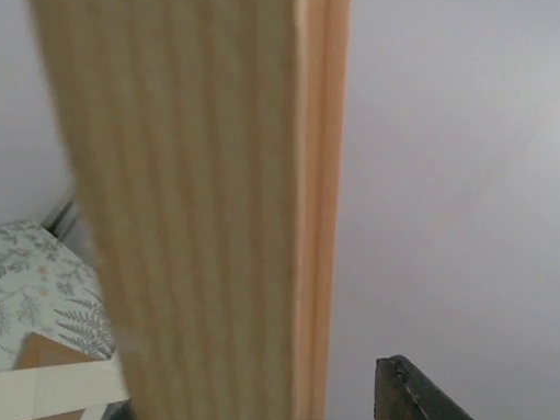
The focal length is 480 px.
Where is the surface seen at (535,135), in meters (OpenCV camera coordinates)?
(0.332, -0.097, 0.613)

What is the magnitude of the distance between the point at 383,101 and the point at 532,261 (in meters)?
0.293

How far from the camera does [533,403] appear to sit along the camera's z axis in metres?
0.652

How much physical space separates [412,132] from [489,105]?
10.3 cm

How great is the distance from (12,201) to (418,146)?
1.664 ft

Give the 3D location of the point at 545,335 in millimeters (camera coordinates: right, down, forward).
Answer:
(361, 170, 642)

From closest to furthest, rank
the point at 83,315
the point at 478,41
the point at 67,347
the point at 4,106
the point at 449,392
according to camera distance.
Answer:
1. the point at 4,106
2. the point at 67,347
3. the point at 83,315
4. the point at 478,41
5. the point at 449,392

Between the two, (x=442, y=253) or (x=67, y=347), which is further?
(x=442, y=253)

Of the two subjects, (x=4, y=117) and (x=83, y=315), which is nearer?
(x=4, y=117)

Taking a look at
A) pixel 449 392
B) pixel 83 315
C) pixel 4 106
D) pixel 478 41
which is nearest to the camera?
pixel 4 106

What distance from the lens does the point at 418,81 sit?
620mm

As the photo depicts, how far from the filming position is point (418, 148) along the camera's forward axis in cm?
63.0

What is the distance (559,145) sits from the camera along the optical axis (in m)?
0.611

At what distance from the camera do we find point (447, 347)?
652 mm

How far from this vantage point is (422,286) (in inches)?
25.45

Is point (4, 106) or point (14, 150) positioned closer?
point (4, 106)

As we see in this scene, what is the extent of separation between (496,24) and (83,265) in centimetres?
61.6

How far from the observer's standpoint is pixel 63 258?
0.600 metres

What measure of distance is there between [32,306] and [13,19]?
0.924ft

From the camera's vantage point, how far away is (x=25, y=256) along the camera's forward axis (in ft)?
1.806

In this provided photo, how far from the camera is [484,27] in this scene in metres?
0.602

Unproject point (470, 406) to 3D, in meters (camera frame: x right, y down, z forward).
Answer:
(0.266, 0.274, 0.658)

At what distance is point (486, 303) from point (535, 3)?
389mm
